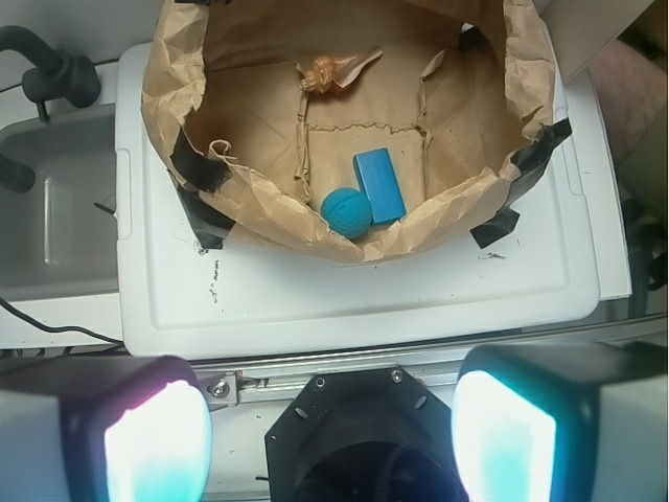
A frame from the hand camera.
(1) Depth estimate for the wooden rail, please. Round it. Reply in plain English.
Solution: I can't find the wooden rail in this picture.
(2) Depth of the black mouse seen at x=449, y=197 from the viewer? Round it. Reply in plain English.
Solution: I don't see the black mouse anywhere in the frame.
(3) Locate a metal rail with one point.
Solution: x=418, y=361
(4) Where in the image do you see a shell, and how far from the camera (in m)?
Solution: x=332, y=71, 0.28 metres
